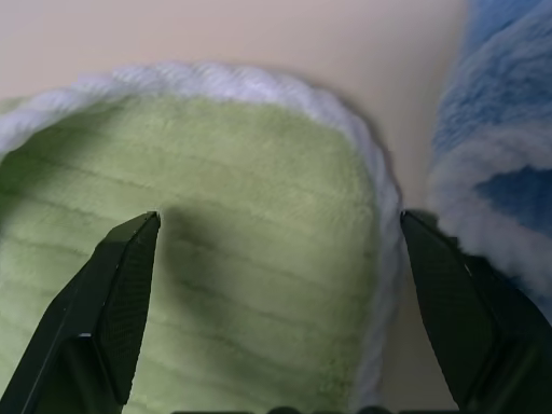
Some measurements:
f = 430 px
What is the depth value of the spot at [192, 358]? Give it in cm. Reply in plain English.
Around 14.6 cm.
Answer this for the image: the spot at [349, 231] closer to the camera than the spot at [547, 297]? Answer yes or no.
no
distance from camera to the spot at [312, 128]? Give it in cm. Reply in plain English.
Depth: 14.5 cm.
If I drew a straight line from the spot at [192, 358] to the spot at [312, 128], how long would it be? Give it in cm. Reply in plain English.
Best guess: 8.9 cm.
